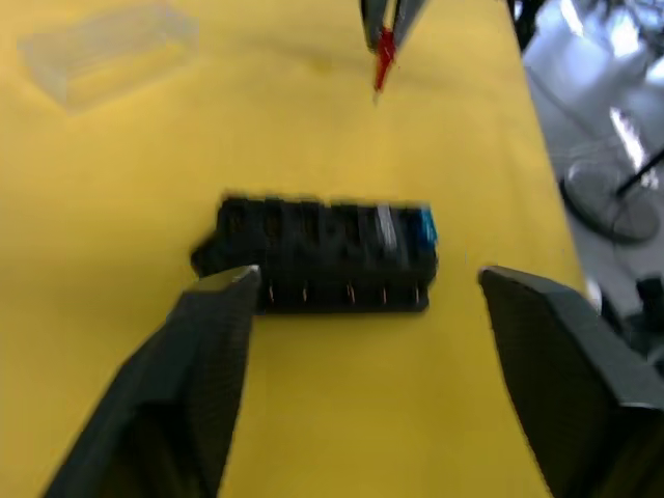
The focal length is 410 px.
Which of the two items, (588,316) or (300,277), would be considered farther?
(300,277)

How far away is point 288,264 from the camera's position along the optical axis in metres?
0.161

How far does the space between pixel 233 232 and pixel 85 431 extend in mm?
112

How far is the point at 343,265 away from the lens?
164 mm

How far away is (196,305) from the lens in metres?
0.075

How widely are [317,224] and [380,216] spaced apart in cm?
2.8

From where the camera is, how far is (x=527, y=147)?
0.295m

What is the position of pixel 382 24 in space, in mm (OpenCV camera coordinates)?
(18, -76, 138)

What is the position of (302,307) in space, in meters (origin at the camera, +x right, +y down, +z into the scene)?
(-0.011, 0.024, 0.165)

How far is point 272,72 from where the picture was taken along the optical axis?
0.941ft

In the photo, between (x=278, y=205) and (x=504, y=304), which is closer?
(x=504, y=304)

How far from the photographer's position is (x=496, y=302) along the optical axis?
95 millimetres

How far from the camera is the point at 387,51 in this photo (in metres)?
0.139

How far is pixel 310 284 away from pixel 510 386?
0.092 m

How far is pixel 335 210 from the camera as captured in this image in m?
0.178

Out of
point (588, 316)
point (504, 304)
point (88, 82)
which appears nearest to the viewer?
point (588, 316)

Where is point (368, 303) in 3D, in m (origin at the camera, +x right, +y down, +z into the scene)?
(0.016, 0.024, 0.172)

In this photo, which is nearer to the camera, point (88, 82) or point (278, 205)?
point (278, 205)

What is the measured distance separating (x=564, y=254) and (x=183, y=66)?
270mm

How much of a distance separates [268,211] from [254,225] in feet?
0.034

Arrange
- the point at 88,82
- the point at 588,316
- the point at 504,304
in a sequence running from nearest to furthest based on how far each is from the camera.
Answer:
1. the point at 588,316
2. the point at 504,304
3. the point at 88,82

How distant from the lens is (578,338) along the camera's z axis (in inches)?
2.54

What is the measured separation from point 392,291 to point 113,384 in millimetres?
128
